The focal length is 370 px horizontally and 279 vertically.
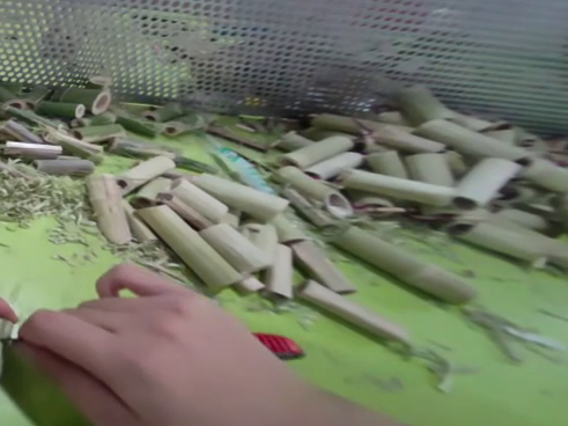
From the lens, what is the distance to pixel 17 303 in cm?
22.9

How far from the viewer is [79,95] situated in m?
0.42

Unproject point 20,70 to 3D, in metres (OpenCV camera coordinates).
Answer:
(-0.223, -0.226, 0.399)

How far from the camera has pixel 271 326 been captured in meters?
0.35

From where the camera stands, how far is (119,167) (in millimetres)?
410

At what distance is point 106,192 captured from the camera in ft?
1.08

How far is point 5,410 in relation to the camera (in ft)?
0.60

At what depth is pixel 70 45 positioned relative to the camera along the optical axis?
405 millimetres

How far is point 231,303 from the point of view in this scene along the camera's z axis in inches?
13.48

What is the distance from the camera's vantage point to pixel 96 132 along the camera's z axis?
40.5cm
